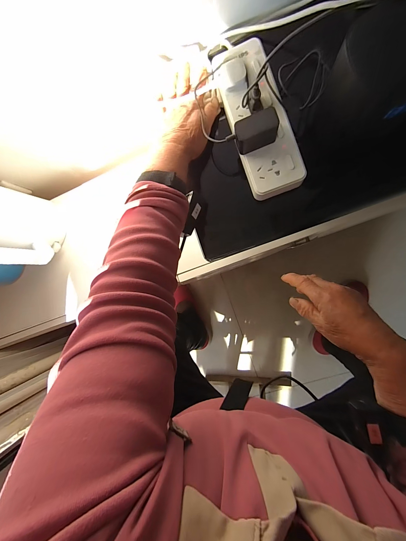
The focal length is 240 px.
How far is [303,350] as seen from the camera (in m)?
0.781

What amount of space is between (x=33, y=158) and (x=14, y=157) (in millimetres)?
36

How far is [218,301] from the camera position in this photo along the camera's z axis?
0.822 metres

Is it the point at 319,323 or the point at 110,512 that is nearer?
the point at 110,512

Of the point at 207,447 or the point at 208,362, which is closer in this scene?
the point at 207,447

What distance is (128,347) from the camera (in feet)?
0.679

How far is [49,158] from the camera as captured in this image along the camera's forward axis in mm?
570

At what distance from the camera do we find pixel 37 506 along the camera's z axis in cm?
13.1

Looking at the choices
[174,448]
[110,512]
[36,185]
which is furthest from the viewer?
[36,185]

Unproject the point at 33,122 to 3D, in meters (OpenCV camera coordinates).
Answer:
(-0.368, -0.321, 0.520)

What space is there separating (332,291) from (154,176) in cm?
27.6

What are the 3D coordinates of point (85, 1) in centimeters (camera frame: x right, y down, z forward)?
(-22.9, -52.4, 46.7)

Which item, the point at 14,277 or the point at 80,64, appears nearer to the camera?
the point at 80,64

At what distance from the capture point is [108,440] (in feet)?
0.524

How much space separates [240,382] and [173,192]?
1.143 feet

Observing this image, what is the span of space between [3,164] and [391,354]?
2.531 ft

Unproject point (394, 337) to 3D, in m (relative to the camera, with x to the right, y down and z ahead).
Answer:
(0.227, 0.080, 0.285)

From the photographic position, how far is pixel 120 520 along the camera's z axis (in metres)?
0.134

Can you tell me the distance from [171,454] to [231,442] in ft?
0.276

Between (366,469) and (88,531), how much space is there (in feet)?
0.892

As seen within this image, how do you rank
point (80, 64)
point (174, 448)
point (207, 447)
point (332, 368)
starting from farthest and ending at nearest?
point (332, 368), point (80, 64), point (207, 447), point (174, 448)

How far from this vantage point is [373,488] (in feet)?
0.748

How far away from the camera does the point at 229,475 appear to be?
210 millimetres
